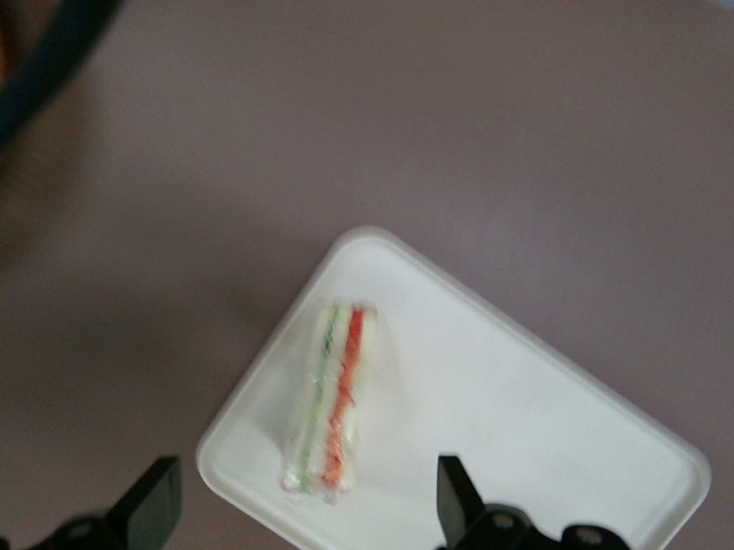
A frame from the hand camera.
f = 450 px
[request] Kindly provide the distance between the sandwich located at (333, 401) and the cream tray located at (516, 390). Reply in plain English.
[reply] They're about 15.4 cm apart.
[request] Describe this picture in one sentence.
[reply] A wrapped sandwich lies on a white tray on a plain brownish-grey surface, with black gripper parts at the bottom edge and a blurry dark curved object in the top left corner.
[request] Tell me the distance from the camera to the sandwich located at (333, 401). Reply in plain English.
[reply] 32.9 cm or so.
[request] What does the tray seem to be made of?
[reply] It looks like smooth plastic.
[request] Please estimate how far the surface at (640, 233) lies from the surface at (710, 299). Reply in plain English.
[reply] It comes to 8.0 cm.
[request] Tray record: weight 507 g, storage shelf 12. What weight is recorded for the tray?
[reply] 507 g
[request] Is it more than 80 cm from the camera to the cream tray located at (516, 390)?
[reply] no
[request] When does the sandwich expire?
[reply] Can't tell from the photo.
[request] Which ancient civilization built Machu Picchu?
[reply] The Inca civilization built Machu Picchu in the 15th century.
